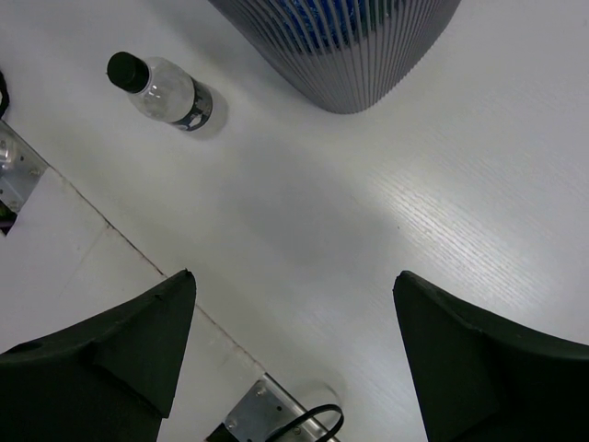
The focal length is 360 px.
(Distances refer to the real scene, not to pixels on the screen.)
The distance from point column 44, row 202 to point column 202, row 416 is 367 millimetres.
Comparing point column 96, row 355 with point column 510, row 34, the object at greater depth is point column 510, row 34.
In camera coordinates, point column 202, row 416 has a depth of 463 millimetres.
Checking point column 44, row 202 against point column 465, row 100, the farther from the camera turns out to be point column 44, row 202.
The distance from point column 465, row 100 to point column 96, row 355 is 411 millimetres.
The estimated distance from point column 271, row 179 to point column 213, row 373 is 256 millimetres.
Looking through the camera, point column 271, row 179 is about 435 millimetres away.
